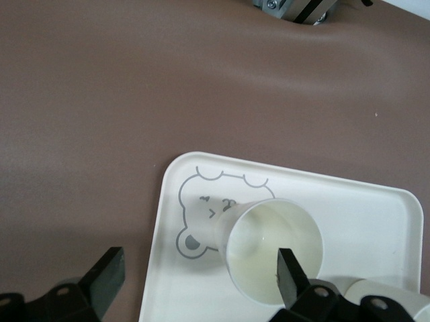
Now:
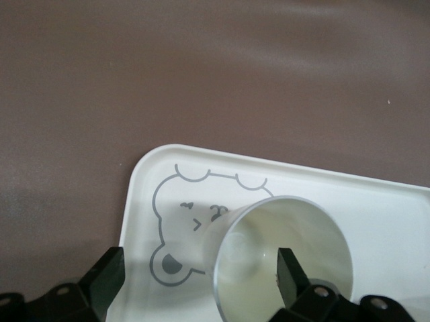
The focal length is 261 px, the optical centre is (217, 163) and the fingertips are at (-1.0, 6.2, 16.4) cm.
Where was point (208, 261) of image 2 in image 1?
[221, 242]
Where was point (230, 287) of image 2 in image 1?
[236, 261]
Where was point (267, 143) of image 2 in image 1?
[269, 150]
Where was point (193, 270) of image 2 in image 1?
[208, 248]
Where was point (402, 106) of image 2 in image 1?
[388, 118]
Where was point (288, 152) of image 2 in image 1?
[287, 157]
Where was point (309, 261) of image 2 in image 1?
[296, 244]
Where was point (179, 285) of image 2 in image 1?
[197, 258]
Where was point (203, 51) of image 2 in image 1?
[220, 73]
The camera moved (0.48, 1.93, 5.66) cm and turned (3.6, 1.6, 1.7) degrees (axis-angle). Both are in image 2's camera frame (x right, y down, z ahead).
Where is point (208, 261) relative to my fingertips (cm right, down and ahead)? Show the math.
Match in image 1: (221, 242)
Lens distortion: small
Corrected for the turn = (221, 242) rotated by (-3.6, -1.6, -1.7) degrees = (216, 260)
Parallax in x = 216 - 208 = 8 px, too small to triangulate
Estimated depth ≈ 18.4 cm
Right of the camera = (x - centre x) · depth / focal length = (208 - 217) · 18.4 / 261 = -0.6 cm
Down from the camera = (y - centre y) · depth / focal length = (261 - 163) · 18.4 / 261 = 6.9 cm
From the fingertips = (right, down, depth) - fingertips = (-0.6, 6.9, 18.4) - (-1.0, 6.2, 16.4) = (0.4, 0.7, 2.0) cm
Would closing now pinch that exact spot? no
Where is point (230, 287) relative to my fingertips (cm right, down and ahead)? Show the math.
Match in image 1: (236, 261)
Lens distortion: small
Corrected for the turn = (236, 261) rotated by (-3.6, -1.6, -1.7) degrees = (232, 279)
Parallax in y = 279 - 287 = -8 px, too small to triangulate
Estimated depth ≈ 19.5 cm
Right of the camera = (x - centre x) · depth / focal length = (230 - 217) · 19.5 / 261 = 1.0 cm
Down from the camera = (y - centre y) · depth / focal length = (287 - 163) · 19.5 / 261 = 9.3 cm
From the fingertips = (right, down, depth) - fingertips = (1.0, 9.3, 19.5) - (-1.0, 6.2, 16.4) = (2.0, 3.1, 3.1) cm
Would closing now pinch that exact spot? no
